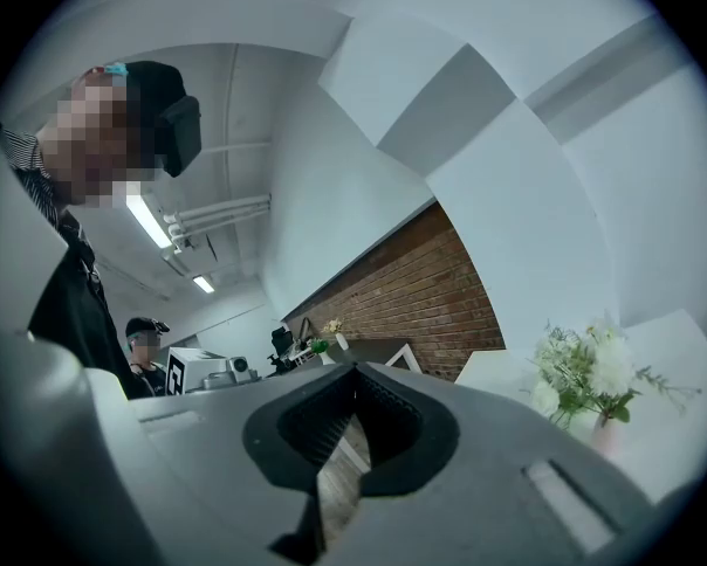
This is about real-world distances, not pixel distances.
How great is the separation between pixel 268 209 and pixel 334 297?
146.3cm

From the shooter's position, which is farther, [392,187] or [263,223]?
[263,223]

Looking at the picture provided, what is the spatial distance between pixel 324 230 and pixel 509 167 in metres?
1.140

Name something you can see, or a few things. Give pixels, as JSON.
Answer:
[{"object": "vase", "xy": [603, 436]}, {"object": "table", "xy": [688, 357]}]

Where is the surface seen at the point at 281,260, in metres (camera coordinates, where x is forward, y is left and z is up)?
(2.396, 1.026, 0.321)

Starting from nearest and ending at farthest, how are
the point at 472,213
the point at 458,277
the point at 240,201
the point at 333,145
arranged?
the point at 472,213
the point at 458,277
the point at 333,145
the point at 240,201

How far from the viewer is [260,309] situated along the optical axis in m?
4.765

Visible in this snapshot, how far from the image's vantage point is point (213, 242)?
258.1cm

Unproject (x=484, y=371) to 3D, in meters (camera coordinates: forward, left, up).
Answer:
(0.502, -0.460, -0.319)

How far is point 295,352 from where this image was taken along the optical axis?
2531 millimetres

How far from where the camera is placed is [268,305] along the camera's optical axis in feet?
16.038

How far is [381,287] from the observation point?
4.066 ft

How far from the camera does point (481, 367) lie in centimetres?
52.5

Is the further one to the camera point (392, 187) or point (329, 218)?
point (329, 218)

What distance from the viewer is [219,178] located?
5.272 ft

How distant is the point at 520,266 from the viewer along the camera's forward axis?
1.337 feet

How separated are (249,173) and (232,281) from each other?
11.990 feet

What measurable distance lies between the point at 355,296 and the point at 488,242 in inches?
46.22
